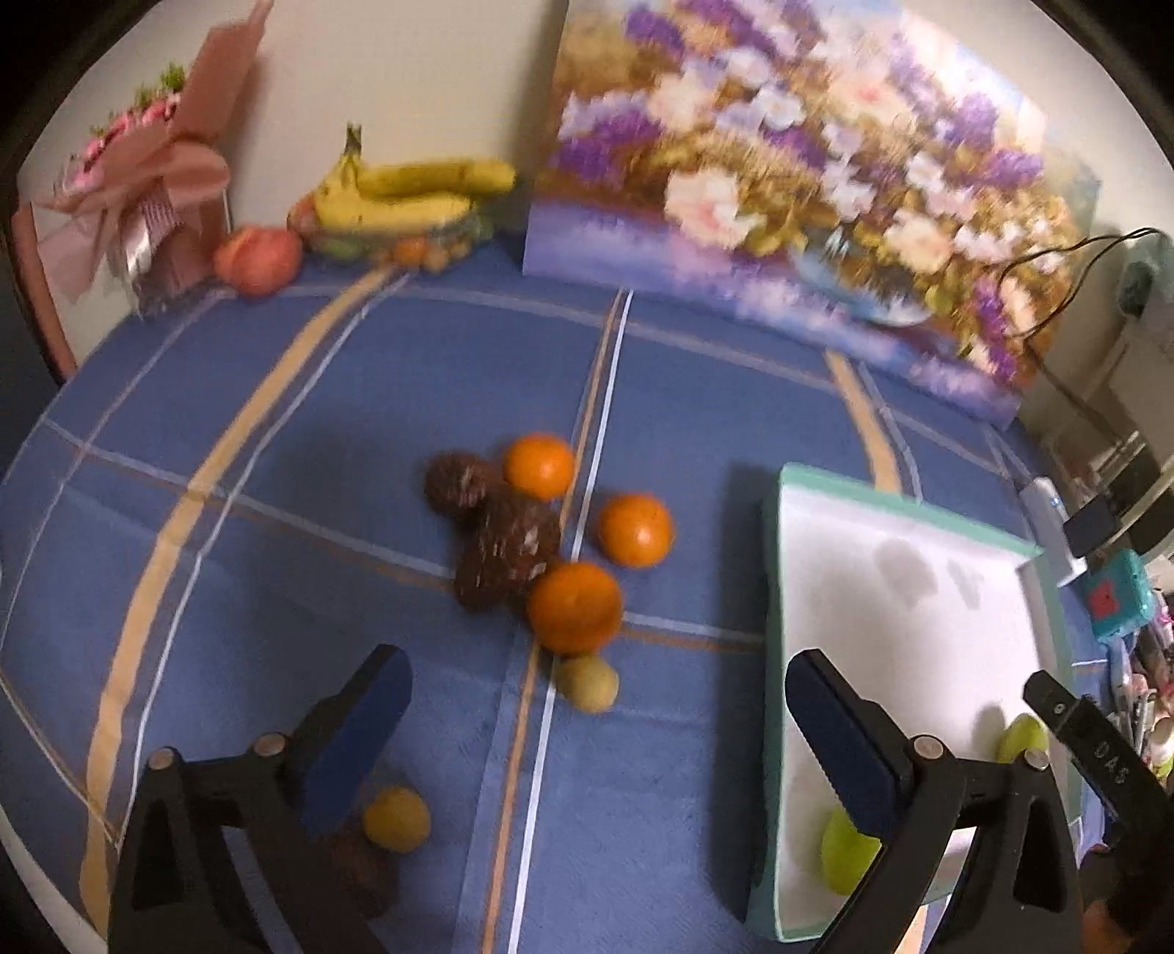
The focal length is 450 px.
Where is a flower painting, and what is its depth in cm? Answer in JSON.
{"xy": [770, 184], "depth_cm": 28.3}
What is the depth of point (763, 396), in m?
0.308
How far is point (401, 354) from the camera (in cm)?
28.0
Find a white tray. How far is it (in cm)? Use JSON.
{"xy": [778, 586], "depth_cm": 19.2}
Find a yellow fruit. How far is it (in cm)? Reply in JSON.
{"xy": [398, 819], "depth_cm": 12.4}
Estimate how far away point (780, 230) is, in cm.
31.0
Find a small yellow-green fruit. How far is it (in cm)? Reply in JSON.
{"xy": [587, 683], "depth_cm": 16.3}
